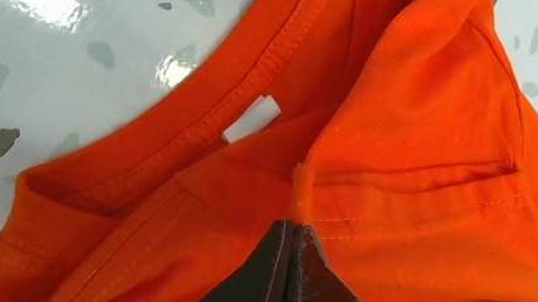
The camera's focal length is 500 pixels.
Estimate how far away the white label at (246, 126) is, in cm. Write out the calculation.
Real span ≈ 2.5 cm
Edge pixels: (232, 141), (273, 100)
Span in pixels = sqrt((273 - 232)^2 + (141 - 100)^2) = 58 px
Distance from the camera = focal length * real span / span in pixels = 500 * 2.5 / 58 = 21.6 cm
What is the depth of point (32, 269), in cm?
17.6
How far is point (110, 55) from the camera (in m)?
0.192
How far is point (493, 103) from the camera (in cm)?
25.2
